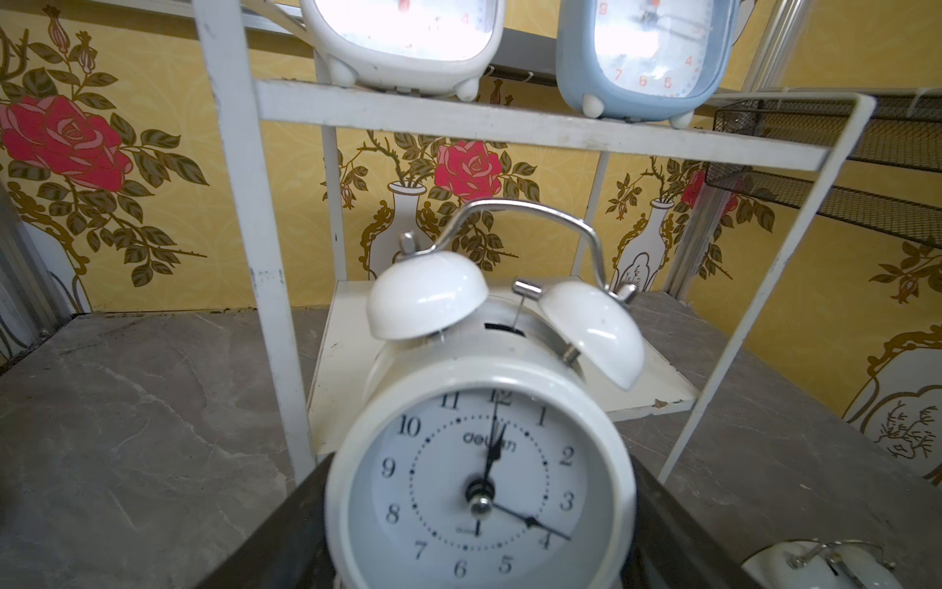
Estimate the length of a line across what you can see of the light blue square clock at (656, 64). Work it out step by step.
Actual span ≈ 9.9 cm
Opposite edges: (556, 64), (727, 64)
Span in the image = 727 - 556 = 171 px
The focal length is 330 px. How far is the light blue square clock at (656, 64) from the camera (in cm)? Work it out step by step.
Depth = focal length × actual span / span in the image = 330 × 9.9 / 171 = 19.1 cm
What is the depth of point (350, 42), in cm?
13.6
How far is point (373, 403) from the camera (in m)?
0.069
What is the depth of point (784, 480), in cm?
39.1
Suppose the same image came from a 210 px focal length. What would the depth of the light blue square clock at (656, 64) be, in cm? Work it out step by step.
Depth = focal length × actual span / span in the image = 210 × 9.9 / 171 = 12.2 cm
